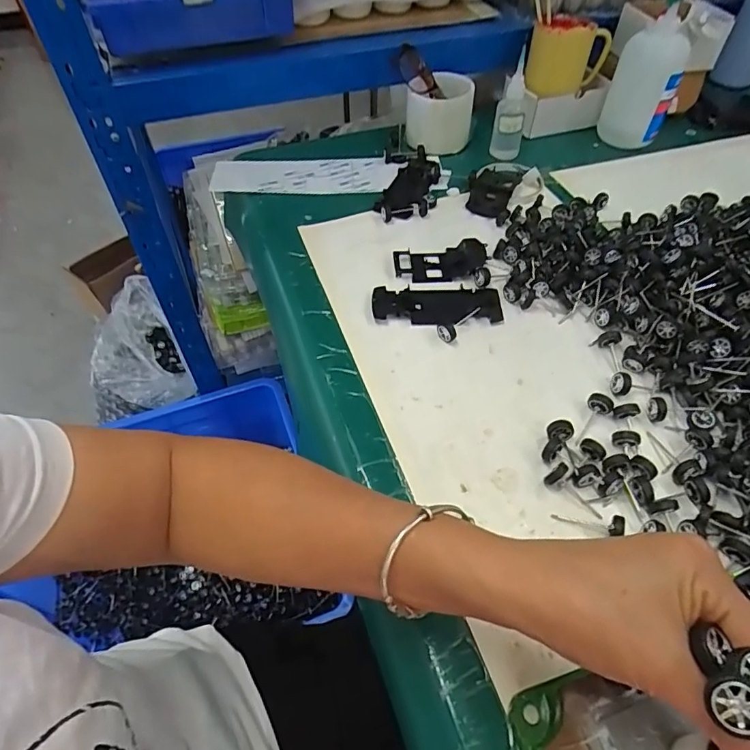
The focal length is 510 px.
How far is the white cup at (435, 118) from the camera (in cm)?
67.1
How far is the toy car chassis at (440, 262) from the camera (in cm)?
53.4
